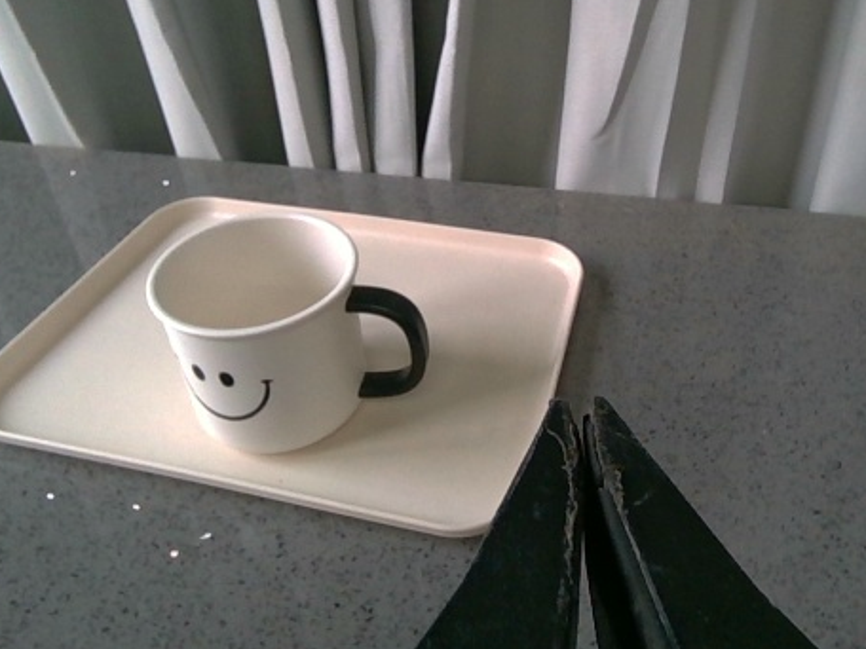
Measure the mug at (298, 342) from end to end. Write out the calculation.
Actual span ≈ 11.4 cm
Endpoints: (245, 217), (335, 428)
Apparent span = √((335 − 245)² + (428 − 217)²) = 229 px
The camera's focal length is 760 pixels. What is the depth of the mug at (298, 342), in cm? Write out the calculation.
Distance = focal length × actual span ÷ apparent span = 760 × 11.4 ÷ 229 = 37.8 cm
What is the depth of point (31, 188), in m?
0.59
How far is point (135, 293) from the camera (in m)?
0.48
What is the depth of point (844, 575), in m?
0.32
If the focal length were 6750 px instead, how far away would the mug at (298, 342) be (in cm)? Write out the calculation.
Distance = focal length × actual span ÷ apparent span = 6750 × 11.4 ÷ 229 = 336.0 cm
